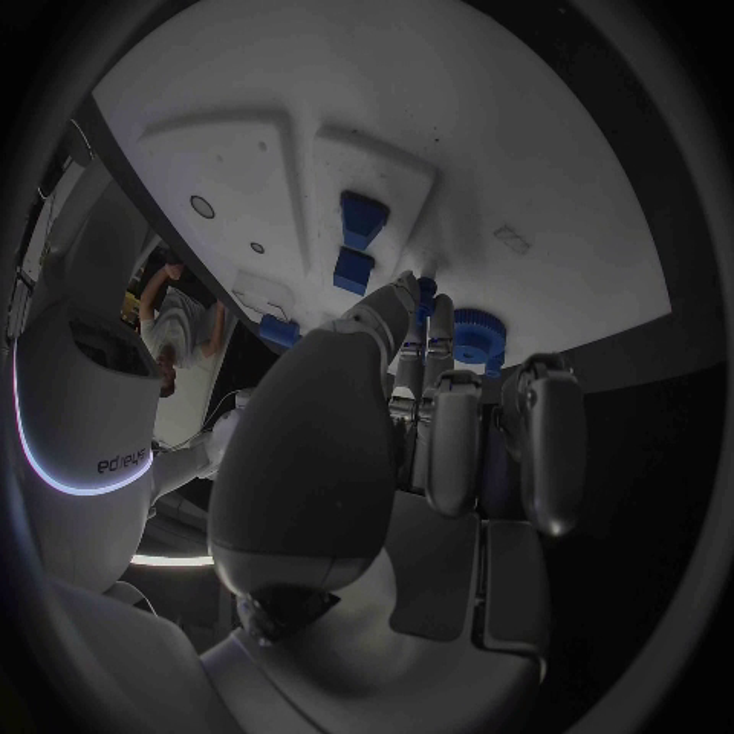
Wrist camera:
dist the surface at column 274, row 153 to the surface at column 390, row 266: 8.1 cm
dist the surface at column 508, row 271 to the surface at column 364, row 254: 8.4 cm
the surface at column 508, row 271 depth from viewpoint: 9.8 cm
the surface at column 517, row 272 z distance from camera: 9.6 cm
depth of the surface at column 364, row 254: 11.7 cm
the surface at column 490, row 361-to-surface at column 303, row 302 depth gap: 5.0 cm
